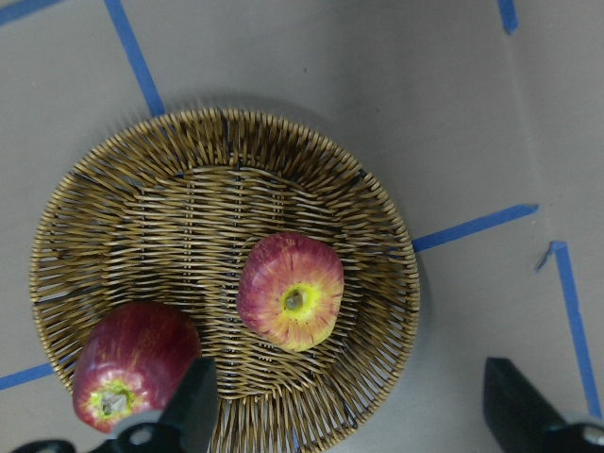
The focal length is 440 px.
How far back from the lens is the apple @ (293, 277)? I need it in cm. 25.2
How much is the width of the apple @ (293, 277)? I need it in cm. 6.1
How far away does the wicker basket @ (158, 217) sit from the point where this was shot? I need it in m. 0.302
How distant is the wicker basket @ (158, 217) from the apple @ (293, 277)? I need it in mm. 113
